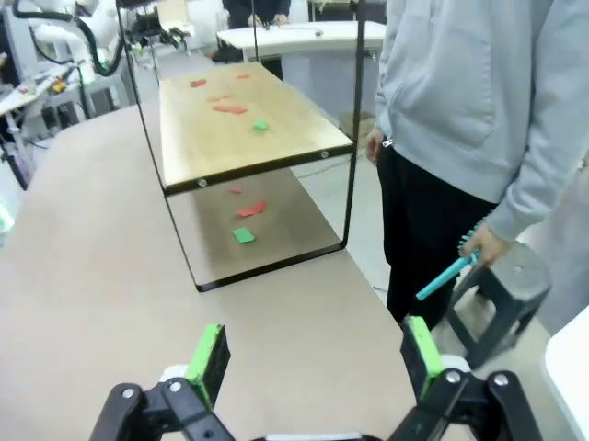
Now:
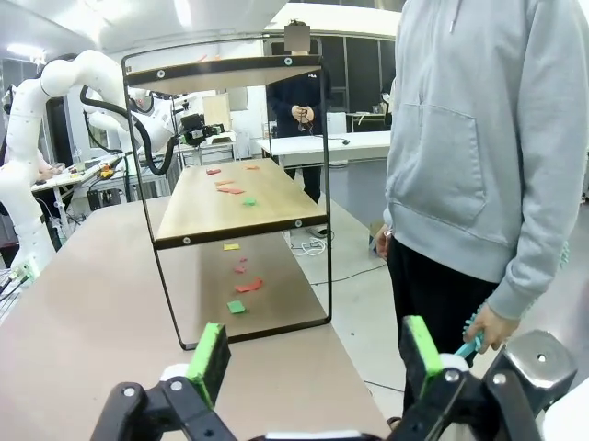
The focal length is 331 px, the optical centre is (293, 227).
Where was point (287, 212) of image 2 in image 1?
[308, 139]
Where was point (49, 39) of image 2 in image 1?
out of view
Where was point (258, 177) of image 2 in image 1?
[254, 89]
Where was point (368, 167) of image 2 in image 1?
[333, 55]
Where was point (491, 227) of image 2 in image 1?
[496, 151]
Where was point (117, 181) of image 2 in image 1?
[71, 93]
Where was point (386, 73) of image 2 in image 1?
out of view
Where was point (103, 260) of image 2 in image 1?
[80, 194]
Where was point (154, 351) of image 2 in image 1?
[167, 299]
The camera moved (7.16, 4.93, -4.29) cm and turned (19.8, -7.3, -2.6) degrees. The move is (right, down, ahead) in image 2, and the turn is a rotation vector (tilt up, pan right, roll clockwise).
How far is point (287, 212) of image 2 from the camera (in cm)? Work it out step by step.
Same point in image 1: (308, 139)
Lens distortion: small
Corrected for the turn = (308, 139) rotated by (-19.8, 7.3, 2.6) degrees = (351, 257)
Shift in x = 351 - 287 = 64 px
Pixels from centre = 351 - 293 = 58 px
Depth = (focal length * move right - pixels from centre * move ahead) / shift = (331 * 7.16 - 58 * (-4.29)) / 64 = (2369.96 - (-248.82)) / 64 = 2618.78 / 64 = 40.9 cm
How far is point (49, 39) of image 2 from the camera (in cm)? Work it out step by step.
Same point in image 1: out of view, so can't triangulate
Estimated depth ≈ 336.2 cm
